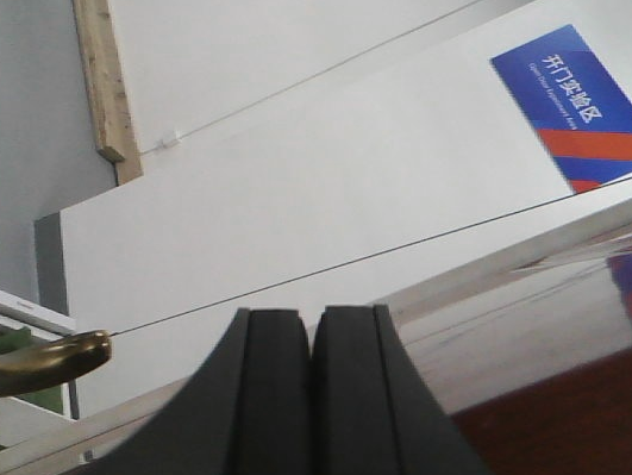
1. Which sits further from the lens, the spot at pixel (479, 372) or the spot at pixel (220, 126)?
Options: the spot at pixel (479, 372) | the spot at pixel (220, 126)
the spot at pixel (220, 126)
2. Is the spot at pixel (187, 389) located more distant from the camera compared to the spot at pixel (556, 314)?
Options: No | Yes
No
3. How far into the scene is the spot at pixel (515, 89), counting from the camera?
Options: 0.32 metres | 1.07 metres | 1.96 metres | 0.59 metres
1.96 metres
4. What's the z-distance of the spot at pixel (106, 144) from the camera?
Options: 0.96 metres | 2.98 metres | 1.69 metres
2.98 metres
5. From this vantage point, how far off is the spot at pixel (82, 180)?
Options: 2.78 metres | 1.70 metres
2.78 metres
